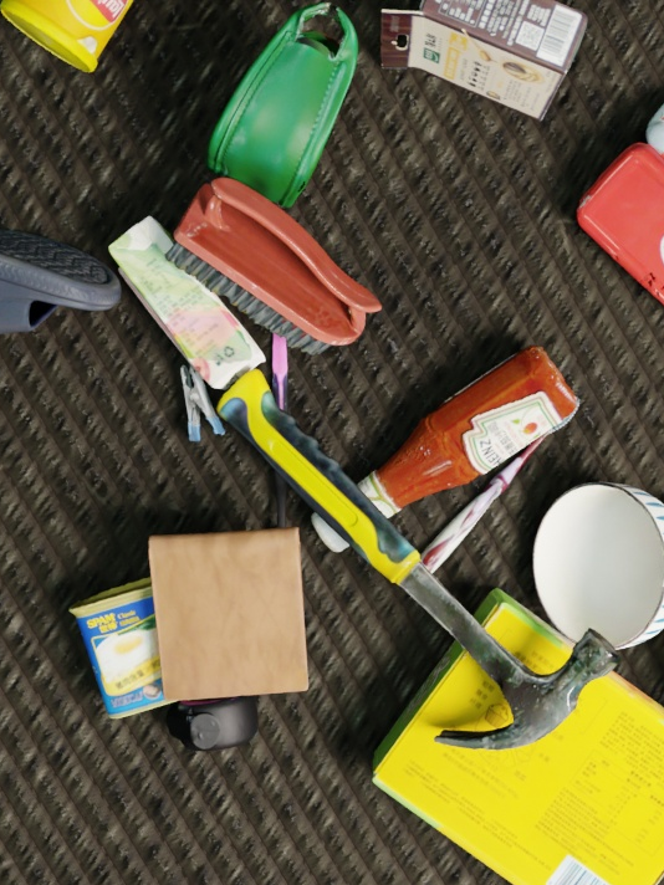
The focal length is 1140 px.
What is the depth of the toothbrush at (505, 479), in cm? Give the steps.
Edges: (574, 407), (429, 571)
Physical size parallel to the image plane: about 16.0 cm
Size in pixels = sqrt((574 - 429)^2 + (571 - 407)^2) = 219 px
Distance = focal length * physical size / size in pixels = 1140 * 16.0 / 219 = 83.3 cm
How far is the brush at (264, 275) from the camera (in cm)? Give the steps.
Edges: (188, 207), (362, 334)
Physical size parallel to the image plane: about 14.8 cm
Size in pixels = sqrt((362 - 188)^2 + (334 - 207)^2) = 215 px
Distance = focal length * physical size / size in pixels = 1140 * 14.8 / 215 = 78.5 cm
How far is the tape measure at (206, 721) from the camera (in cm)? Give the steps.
Edges: (168, 728), (258, 720)
Physical size parallel to the image plane: about 6.4 cm
Size in pixels = sqrt((258 - 168)^2 + (728 - 720)^2) = 90 px
Distance = focal length * physical size / size in pixels = 1140 * 6.4 / 90 = 81.1 cm
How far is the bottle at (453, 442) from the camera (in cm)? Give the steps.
Edges: (370, 500), (562, 374)
Physical size parallel to the image plane: about 16.4 cm
Size in pixels = sqrt((562 - 370)^2 + (500 - 374)^2) = 230 px
Distance = focal length * physical size / size in pixels = 1140 * 16.4 / 230 = 81.3 cm
